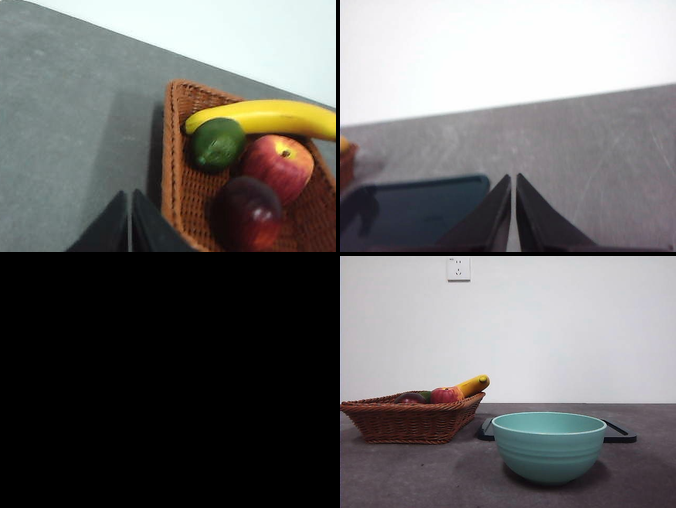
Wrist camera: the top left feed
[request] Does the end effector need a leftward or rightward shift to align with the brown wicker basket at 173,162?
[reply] Right
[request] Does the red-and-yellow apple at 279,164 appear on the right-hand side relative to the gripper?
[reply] Yep
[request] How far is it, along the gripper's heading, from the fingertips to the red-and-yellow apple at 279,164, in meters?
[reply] Approx. 0.209 m
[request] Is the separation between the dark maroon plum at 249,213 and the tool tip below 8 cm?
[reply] Nope
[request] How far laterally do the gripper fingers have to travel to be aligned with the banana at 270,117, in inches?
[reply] 6.9 in right
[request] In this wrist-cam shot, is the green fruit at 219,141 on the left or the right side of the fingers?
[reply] Right
